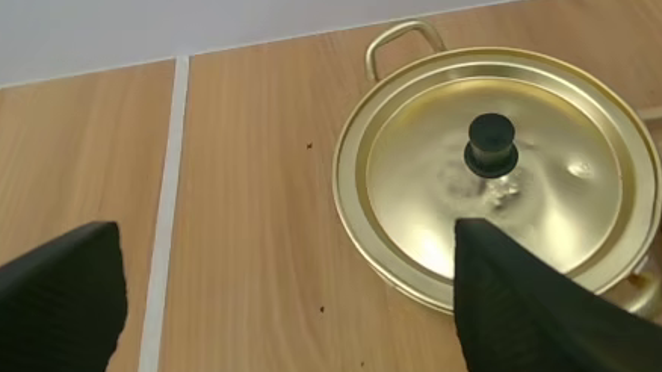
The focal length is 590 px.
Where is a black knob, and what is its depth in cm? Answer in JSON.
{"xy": [488, 151], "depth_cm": 28.8}
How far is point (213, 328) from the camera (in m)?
0.354
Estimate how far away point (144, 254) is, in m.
0.393
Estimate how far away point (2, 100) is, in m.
0.510
